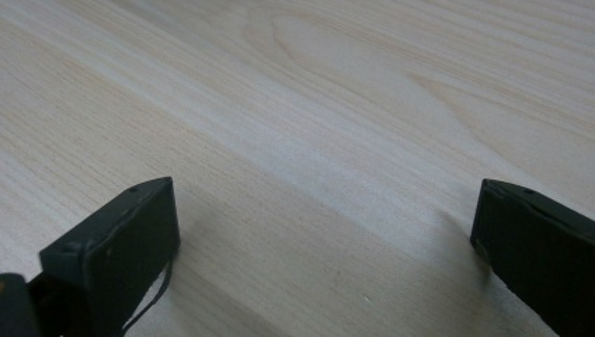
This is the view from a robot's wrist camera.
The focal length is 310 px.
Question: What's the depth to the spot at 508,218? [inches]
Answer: About 2.8 in.

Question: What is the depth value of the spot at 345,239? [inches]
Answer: Close to 3.9 in.

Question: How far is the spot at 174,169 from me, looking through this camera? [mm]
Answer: 110 mm or so.

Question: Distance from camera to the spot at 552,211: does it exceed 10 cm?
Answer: nope

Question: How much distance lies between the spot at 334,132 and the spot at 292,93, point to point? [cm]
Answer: I get 2.5 cm.

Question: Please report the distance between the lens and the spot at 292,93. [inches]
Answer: Somewhere near 4.9 in.

